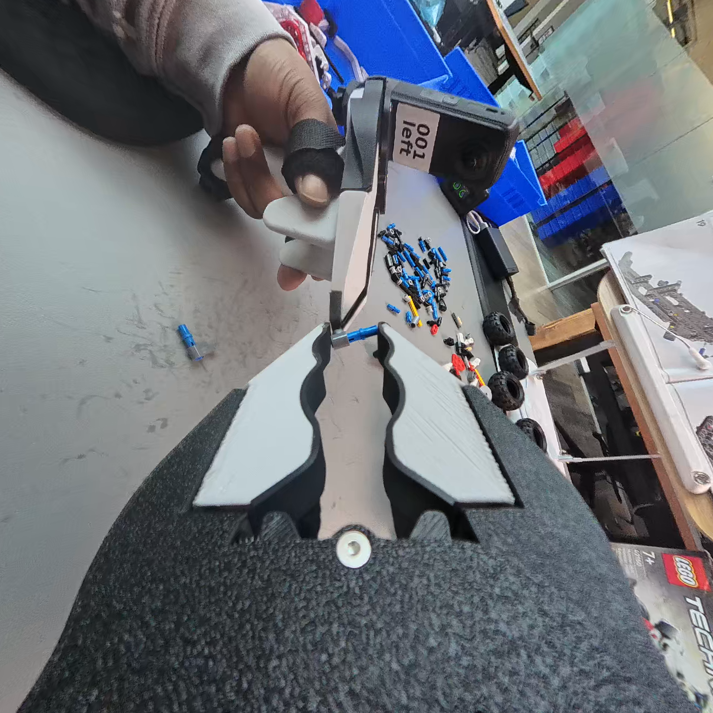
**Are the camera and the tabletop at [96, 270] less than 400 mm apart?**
Yes

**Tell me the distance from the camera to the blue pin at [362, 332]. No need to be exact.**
It's roughly 146 mm from the lens.

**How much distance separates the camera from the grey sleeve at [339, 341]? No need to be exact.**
Somewhere near 144 mm.

